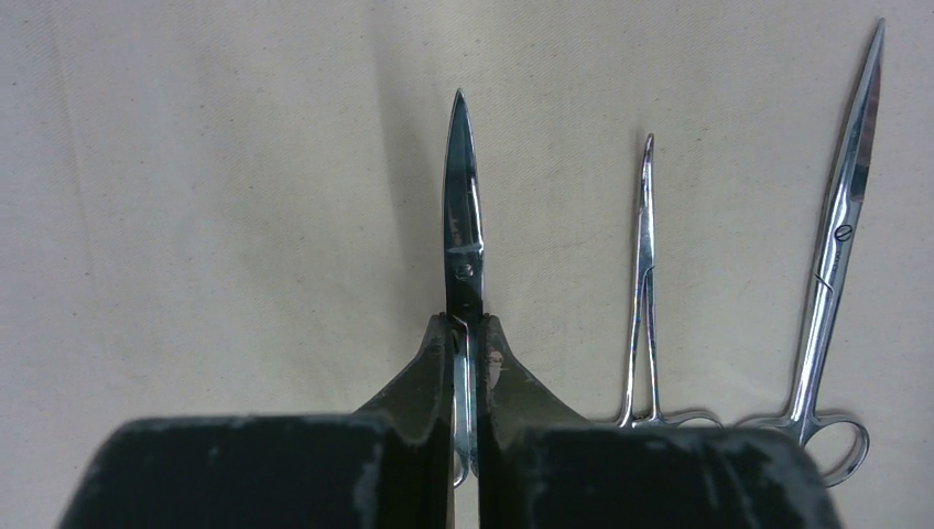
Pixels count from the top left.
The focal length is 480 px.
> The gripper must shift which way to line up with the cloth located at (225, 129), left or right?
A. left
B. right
A. left
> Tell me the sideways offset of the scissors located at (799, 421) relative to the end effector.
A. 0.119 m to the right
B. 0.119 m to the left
A. 0.119 m to the right
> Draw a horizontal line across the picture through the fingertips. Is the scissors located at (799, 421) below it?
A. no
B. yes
B. yes
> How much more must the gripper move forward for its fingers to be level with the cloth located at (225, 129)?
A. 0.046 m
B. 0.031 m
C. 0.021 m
B. 0.031 m
